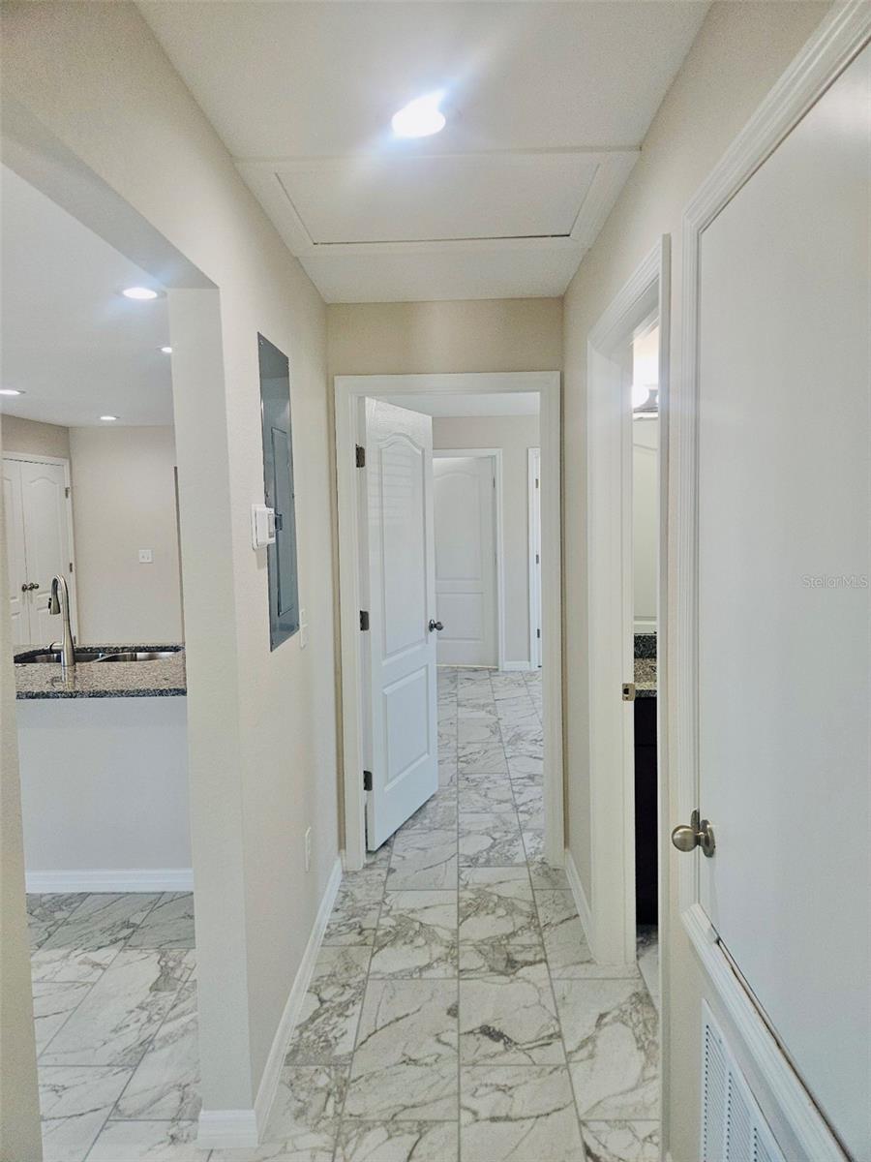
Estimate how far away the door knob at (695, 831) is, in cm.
141.2
